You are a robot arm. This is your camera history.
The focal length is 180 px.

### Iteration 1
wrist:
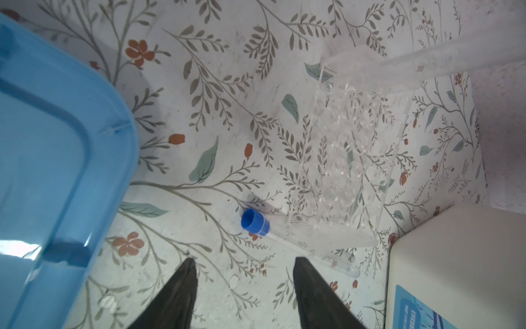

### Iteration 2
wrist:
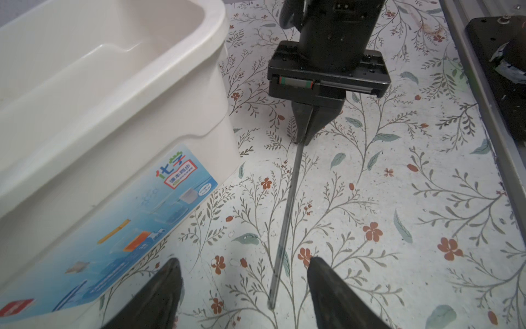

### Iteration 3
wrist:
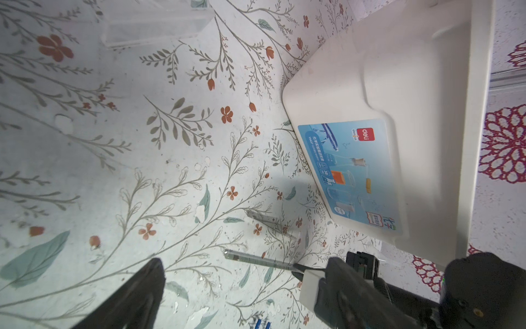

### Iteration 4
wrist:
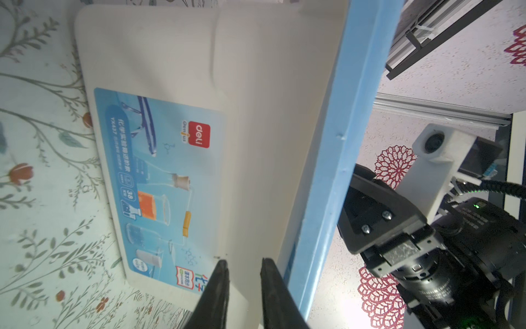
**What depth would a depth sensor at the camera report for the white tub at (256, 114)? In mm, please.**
around 109 millimeters

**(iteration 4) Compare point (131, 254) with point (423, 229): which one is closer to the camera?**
point (423, 229)

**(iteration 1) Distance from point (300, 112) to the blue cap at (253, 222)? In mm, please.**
around 89 millimeters

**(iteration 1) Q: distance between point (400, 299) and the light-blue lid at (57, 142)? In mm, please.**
around 359 millimeters

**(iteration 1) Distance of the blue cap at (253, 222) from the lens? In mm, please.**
around 134 millimeters

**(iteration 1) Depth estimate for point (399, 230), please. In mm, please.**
around 243 millimeters

